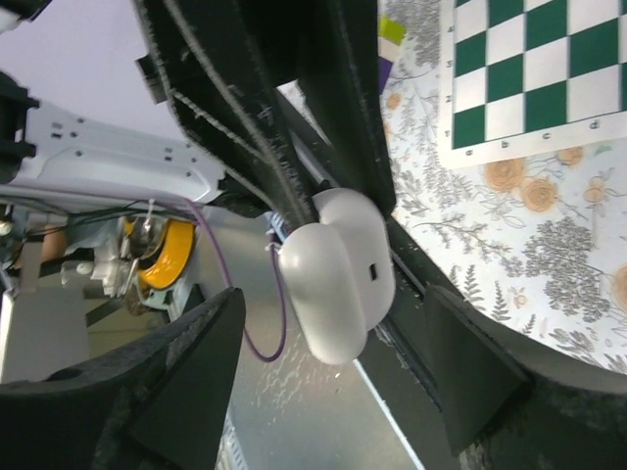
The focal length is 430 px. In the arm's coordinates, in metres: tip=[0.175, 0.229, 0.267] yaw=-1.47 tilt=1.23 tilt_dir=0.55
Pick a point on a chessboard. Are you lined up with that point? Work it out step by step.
Chessboard: at (569, 72)
Spot straight below the gripper: (333, 291)
Offset right in the image: about -0.013 m (measured parallel to the ground, though from here the point appears right of the landing spot)
Offset up in the image: about 0.180 m
Image right, in the arm's axes = (cos(yaw), sin(yaw)) = (cos(-1.47), sin(-1.47)) = (0.101, -0.995)
Image up, in the arm's axes = (-sin(yaw), cos(yaw)) = (0.995, 0.101)
Move = offset right * image right + offset up * image up = -0.013 * (0.101, -0.995) + 0.180 * (0.995, 0.101) = (0.178, 0.031) m
Goal = tip + move = (0.175, 0.229) + (0.178, 0.031) = (0.353, 0.260) m
Distance to move = sqrt(0.178^2 + 0.031^2) = 0.181 m
Lined up (within 0.02 m)? 0.181 >= 0.02, so no
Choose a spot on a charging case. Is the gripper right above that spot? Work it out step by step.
Charging case: at (336, 264)
Spot straight below the gripper: (333, 291)
Offset right in the image: about 0.004 m
Offset up in the image: about 0.010 m
Image right, in the arm's axes = (cos(yaw), sin(yaw)) = (cos(-1.47), sin(-1.47)) = (0.101, -0.995)
Image up, in the arm's axes = (-sin(yaw), cos(yaw)) = (0.995, 0.101)
Move = offset right * image right + offset up * image up = 0.004 * (0.101, -0.995) + 0.010 * (0.995, 0.101) = (0.010, -0.003) m
Goal = tip + move = (0.175, 0.229) + (0.010, -0.003) = (0.185, 0.226) m
Distance to move = sqrt(0.010^2 + (-0.003)^2) = 0.010 m
Lined up (within 0.02 m)? 0.010 < 0.02, so yes
